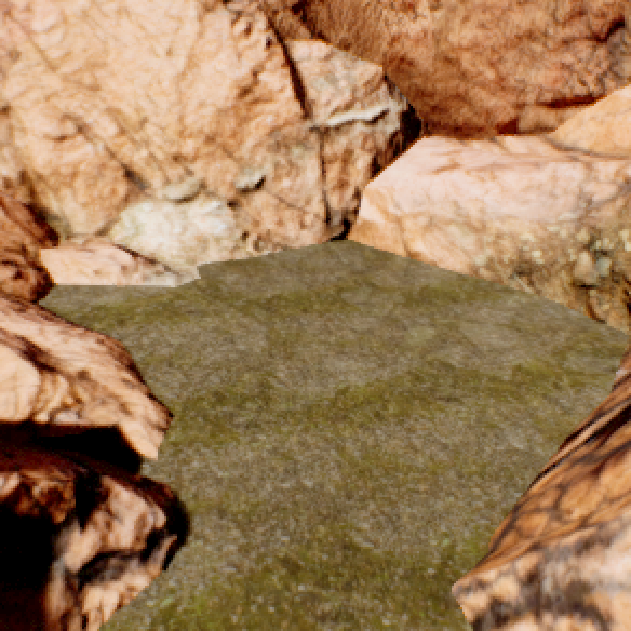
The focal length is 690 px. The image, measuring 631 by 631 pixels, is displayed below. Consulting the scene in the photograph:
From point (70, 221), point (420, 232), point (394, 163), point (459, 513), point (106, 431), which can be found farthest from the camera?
point (394, 163)

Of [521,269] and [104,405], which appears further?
[521,269]

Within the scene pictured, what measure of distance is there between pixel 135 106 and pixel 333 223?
15.2 ft

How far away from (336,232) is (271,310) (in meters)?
3.86

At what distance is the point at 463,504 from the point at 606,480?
1.94 m

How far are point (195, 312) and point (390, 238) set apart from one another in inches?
204

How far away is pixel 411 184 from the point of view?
1499 centimetres

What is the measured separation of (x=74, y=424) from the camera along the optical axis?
8.45 meters

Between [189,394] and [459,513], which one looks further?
[189,394]

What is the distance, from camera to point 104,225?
13405 mm

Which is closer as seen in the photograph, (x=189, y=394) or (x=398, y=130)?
(x=189, y=394)

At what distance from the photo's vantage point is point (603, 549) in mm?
5648

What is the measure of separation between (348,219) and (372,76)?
3.49 m

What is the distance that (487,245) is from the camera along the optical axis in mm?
13740

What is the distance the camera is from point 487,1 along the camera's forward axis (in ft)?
49.4

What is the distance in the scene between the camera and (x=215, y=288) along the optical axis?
40.1ft

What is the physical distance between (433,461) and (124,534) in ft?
12.8

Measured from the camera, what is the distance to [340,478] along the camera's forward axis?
8202 mm

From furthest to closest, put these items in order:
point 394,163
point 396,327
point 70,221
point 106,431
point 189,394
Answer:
point 394,163 → point 70,221 → point 396,327 → point 189,394 → point 106,431

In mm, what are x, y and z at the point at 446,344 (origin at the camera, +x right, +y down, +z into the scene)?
(2190, 492, 11421)

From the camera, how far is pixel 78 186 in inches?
529

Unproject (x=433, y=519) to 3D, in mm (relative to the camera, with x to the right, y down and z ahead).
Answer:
(1347, 2323, 7758)

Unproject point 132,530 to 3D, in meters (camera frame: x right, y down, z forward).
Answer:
(-1.75, 2.07, 6.68)
